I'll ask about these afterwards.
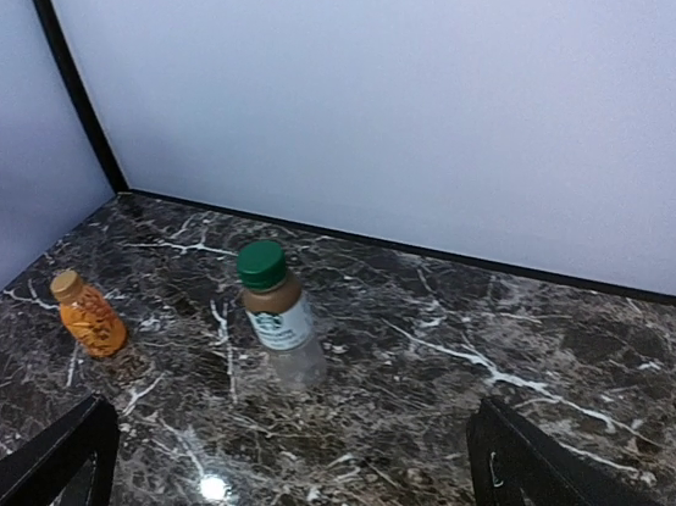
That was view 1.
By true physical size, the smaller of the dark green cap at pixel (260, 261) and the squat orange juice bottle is the dark green cap.
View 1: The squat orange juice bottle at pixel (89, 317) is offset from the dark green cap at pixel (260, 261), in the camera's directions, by 22.2 centimeters to the left, 8.9 centimeters down and 13.6 centimeters forward.
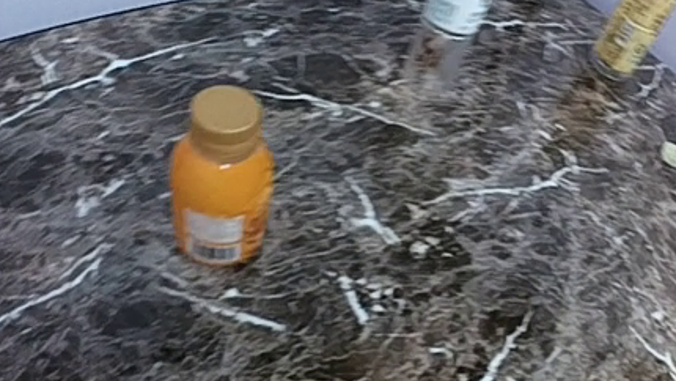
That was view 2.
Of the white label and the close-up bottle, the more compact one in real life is the white label.
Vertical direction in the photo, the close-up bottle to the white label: up.
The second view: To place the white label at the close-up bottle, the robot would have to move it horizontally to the left in the image.
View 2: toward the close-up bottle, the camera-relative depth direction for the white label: closer
